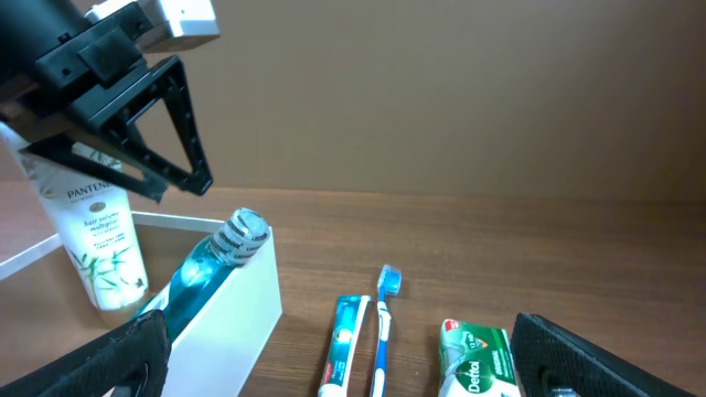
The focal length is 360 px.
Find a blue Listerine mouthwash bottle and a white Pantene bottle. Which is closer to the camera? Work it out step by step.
Blue Listerine mouthwash bottle: at (226, 248), depth: about 25.1 cm
White Pantene bottle: at (84, 203), depth: about 29.3 cm
Compare the depths: 25.1 < 29.3
Answer: blue Listerine mouthwash bottle
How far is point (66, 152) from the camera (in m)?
0.213
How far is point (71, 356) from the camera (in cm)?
6.6
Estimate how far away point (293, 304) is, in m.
0.377
